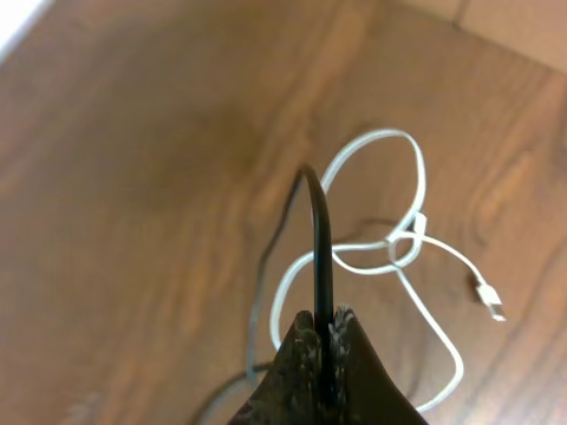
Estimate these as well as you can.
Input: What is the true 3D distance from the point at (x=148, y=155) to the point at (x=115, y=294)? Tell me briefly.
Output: roughly 5.3 in
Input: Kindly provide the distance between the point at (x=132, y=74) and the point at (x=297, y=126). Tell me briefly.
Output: Close to 7.3 in.
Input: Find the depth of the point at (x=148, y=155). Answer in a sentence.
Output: That's 15.2 in.
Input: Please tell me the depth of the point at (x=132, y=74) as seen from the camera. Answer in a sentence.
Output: The depth is 16.2 in.
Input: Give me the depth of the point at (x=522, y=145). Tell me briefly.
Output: Estimated at 13.0 in.
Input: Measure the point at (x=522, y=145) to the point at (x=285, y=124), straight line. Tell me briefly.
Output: About 8.7 in apart.
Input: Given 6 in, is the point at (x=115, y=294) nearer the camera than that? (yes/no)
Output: No.
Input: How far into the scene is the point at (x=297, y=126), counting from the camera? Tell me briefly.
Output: 14.5 in or so.
